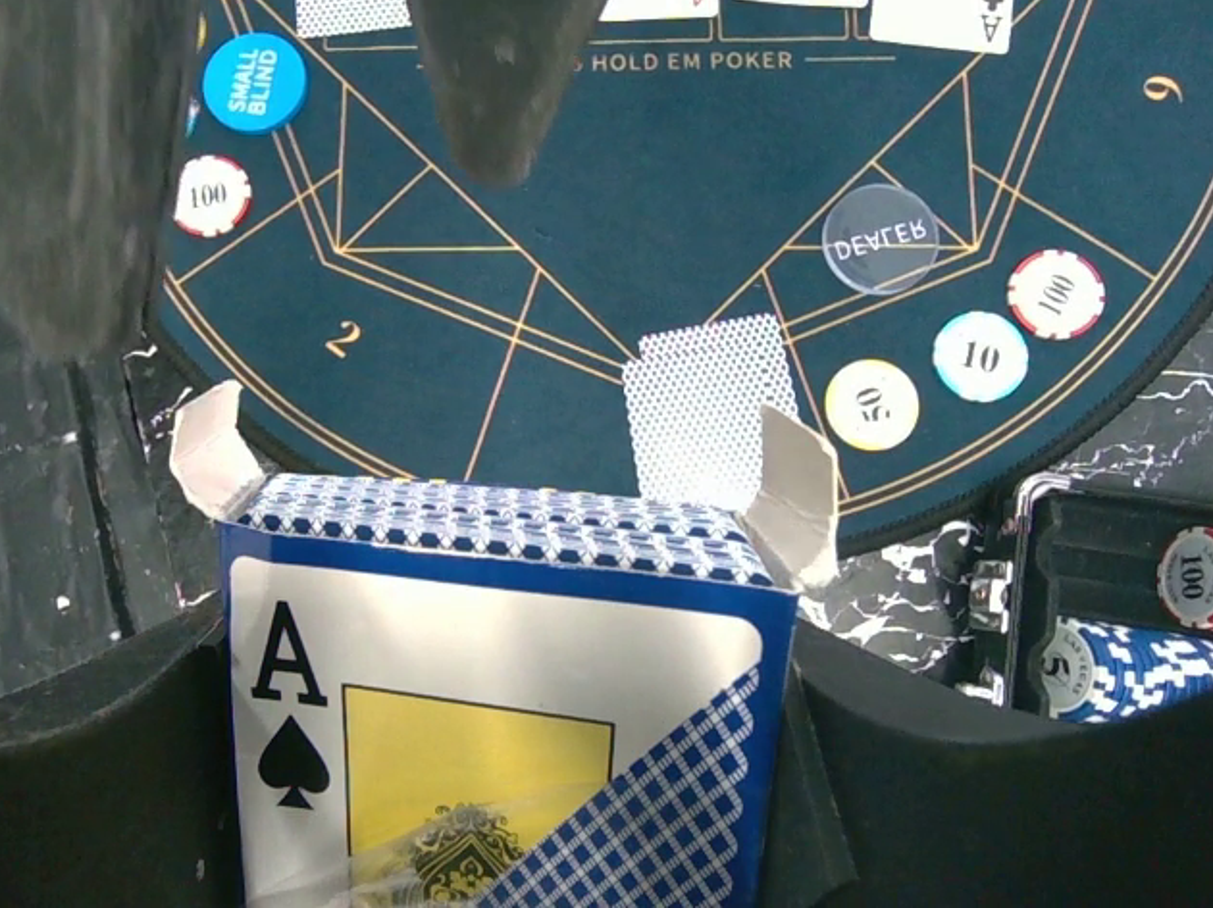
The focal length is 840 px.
How far off is the deck box from whoever took this picture?
It's 8.7 centimeters away.
narrower than 10 centimeters, the dealer button?
yes
Give the depth of the chips relative to the camera.
I'd estimate 36.4 centimeters.
